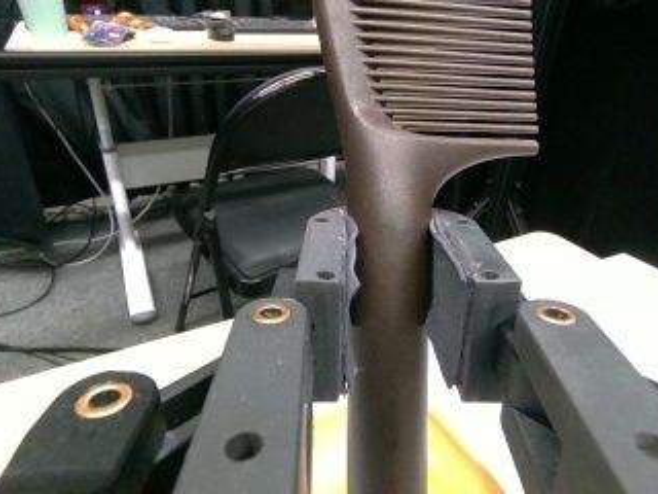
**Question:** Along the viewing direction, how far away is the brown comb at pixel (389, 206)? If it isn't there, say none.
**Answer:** 100 mm

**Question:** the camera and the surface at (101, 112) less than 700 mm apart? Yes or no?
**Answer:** no

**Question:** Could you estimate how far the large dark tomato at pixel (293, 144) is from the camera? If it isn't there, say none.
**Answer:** none

